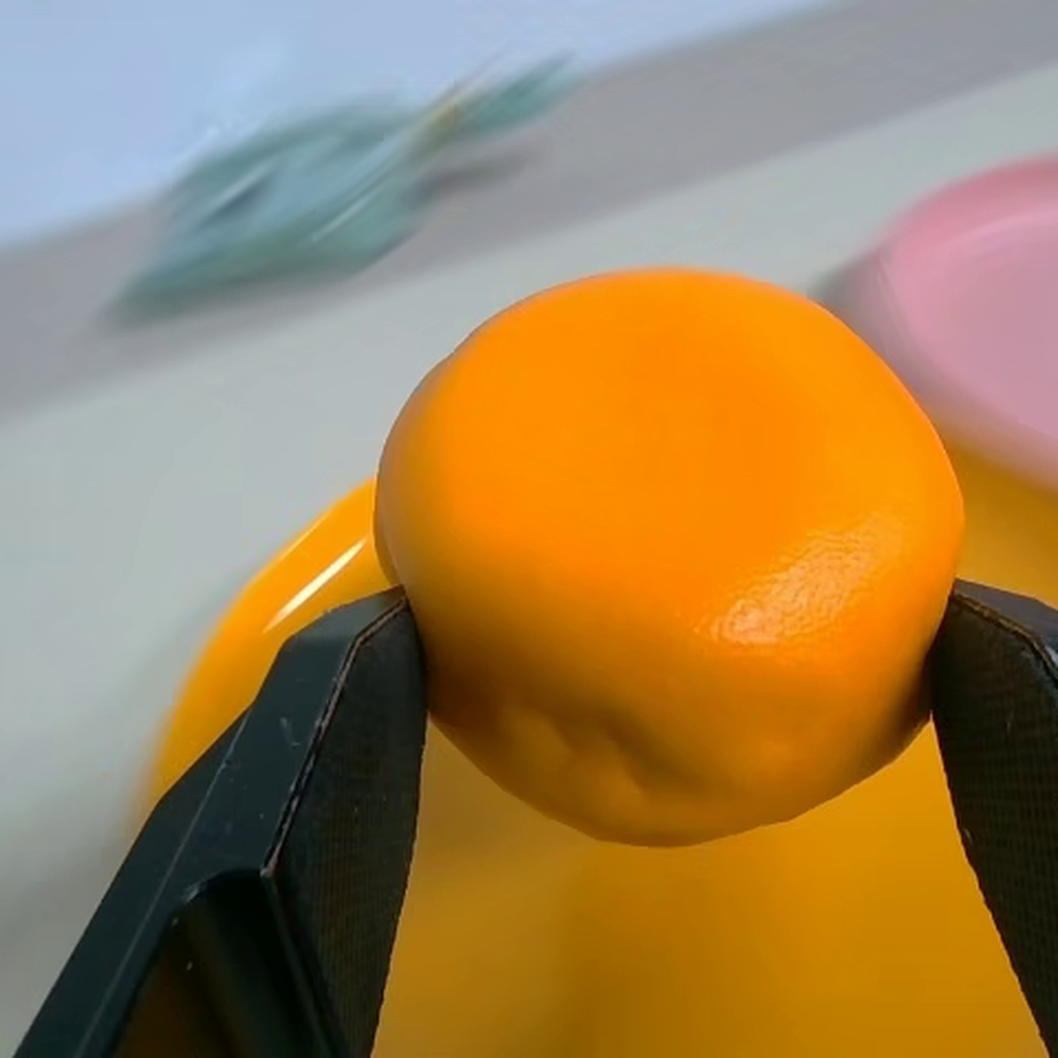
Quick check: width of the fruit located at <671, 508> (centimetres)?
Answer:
Approximately 5.9 centimeters.
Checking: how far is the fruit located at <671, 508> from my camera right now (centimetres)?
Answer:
Approximately 8.6 centimeters.
